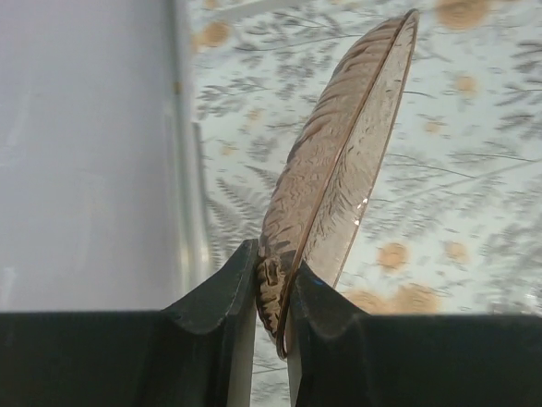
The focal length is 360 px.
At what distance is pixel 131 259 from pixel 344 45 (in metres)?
0.266

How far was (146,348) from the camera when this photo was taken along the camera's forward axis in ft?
0.105

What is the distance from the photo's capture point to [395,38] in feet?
0.437

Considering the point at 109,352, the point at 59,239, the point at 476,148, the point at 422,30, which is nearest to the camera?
the point at 109,352

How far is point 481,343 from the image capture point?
3.2 cm

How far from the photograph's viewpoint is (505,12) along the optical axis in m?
0.283

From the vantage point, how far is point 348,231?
159 mm

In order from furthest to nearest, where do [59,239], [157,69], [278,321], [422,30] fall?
[157,69] > [422,30] > [59,239] > [278,321]

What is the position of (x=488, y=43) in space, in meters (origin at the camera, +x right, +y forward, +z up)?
(0.172, 0.283, 0.126)

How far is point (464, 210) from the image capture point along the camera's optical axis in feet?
0.880

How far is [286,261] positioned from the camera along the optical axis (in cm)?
11.5

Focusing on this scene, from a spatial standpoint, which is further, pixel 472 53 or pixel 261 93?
pixel 261 93

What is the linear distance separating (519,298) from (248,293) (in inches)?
9.32

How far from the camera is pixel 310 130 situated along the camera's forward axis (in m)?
0.131

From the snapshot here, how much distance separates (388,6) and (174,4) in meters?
0.234

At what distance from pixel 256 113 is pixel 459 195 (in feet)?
0.607

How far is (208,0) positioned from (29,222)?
0.913 ft

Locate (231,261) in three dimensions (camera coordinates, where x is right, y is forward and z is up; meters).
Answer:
(-0.013, 0.119, -0.019)

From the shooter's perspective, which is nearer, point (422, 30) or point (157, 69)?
point (422, 30)

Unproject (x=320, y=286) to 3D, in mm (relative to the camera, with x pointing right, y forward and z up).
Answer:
(13, 96, -22)

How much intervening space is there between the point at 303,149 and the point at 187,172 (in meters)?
0.261

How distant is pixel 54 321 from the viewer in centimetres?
3.3

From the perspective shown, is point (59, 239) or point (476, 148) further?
point (476, 148)
